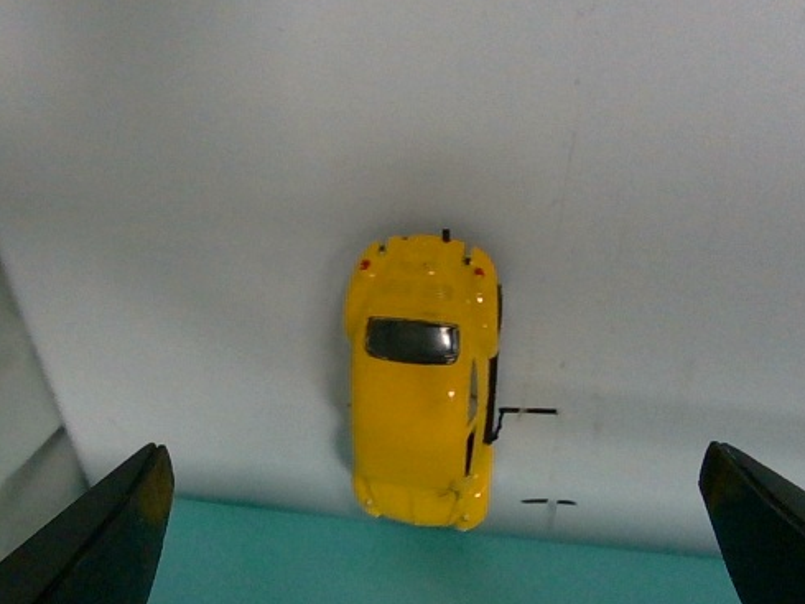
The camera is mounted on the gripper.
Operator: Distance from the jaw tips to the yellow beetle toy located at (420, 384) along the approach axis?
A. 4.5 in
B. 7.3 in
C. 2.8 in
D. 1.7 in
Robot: C.
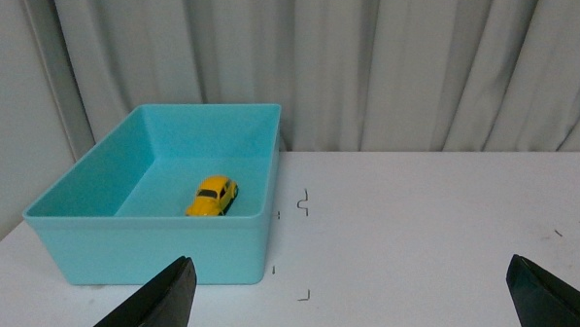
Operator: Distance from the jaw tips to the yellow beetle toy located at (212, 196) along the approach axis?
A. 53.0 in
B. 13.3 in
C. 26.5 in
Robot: B.
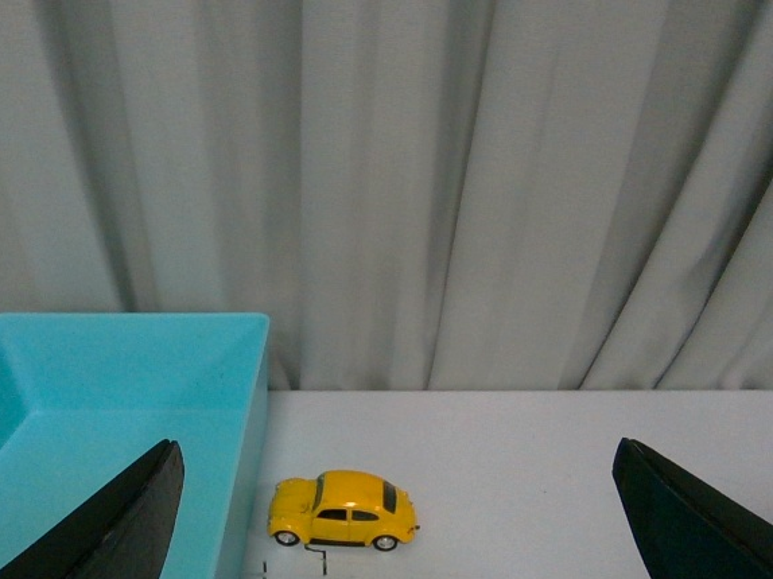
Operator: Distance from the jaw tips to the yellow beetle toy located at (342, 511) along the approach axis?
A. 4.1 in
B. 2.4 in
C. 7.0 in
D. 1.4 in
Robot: C.
